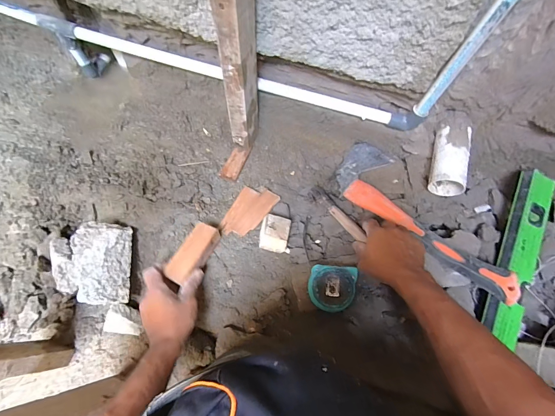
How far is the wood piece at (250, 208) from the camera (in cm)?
63.1
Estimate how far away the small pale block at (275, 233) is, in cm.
59.8
